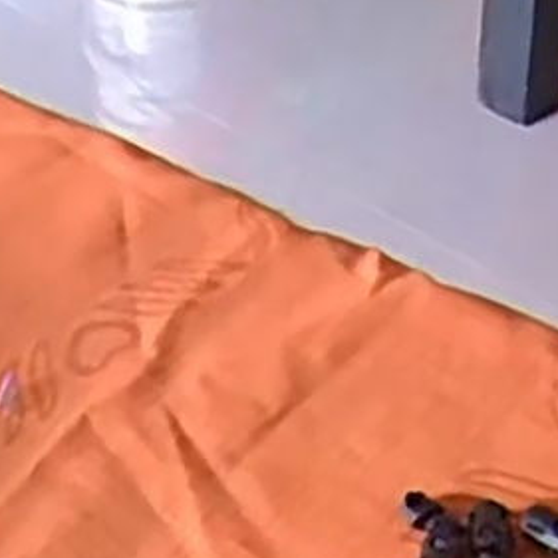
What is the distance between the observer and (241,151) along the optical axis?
198.2cm

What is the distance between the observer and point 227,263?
23.48 inches

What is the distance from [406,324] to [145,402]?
0.364ft

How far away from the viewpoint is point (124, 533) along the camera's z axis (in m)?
0.480

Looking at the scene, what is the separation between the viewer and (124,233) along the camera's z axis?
620mm

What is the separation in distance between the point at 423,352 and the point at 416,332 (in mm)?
10

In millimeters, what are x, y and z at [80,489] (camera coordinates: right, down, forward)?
(-73, 77, 494)

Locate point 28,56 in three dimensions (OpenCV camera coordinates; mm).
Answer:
(-355, -316, 1924)

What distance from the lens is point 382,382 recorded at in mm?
540

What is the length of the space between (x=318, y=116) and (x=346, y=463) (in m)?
1.456

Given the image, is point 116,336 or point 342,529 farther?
point 116,336

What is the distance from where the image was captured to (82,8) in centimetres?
186.2

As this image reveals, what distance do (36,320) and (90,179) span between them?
9.9 cm

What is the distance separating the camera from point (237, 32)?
1.853 metres

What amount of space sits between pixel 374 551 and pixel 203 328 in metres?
0.132

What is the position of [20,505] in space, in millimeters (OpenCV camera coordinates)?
(-94, 82, 490)

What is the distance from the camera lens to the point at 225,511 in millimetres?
488

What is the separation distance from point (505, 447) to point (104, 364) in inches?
6.34

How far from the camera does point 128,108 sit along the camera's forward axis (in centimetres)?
195.3
